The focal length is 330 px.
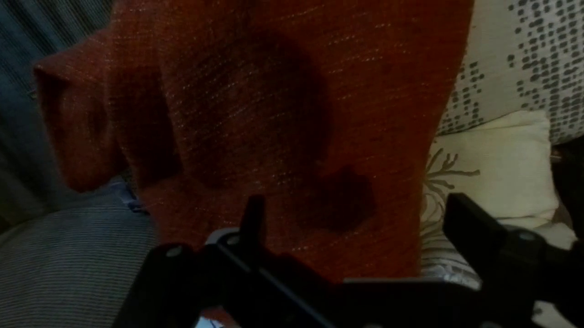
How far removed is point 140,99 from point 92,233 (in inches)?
16.60

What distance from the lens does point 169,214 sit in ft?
1.078

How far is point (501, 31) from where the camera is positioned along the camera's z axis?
0.916ft

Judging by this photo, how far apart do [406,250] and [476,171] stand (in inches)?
4.62

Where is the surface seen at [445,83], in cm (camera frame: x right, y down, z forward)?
(11.9, -6.5, 26.5)

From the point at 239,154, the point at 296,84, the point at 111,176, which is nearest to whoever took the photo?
the point at 296,84

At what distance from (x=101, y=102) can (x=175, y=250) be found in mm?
289

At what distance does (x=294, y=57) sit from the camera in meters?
0.243

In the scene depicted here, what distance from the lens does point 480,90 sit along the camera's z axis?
0.306m

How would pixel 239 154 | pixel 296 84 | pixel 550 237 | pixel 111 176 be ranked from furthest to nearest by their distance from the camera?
pixel 111 176 > pixel 550 237 > pixel 239 154 > pixel 296 84

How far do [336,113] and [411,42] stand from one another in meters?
0.075

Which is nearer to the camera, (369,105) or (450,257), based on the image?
(369,105)

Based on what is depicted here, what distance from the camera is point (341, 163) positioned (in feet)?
0.840

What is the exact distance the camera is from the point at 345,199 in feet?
0.838

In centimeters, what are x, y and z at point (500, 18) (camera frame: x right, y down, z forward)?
(16.9, -12.1, 27.5)

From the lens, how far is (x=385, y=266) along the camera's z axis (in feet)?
0.839

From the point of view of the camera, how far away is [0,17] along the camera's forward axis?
0.489 metres

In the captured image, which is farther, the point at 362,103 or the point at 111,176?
the point at 111,176

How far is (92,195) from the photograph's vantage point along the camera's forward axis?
65.6 centimetres

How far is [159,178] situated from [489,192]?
12.76 inches

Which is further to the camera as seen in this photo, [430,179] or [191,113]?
[430,179]

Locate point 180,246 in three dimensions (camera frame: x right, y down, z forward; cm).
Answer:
(-3.8, 2.7, 11.1)

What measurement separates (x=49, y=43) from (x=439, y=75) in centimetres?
55.3
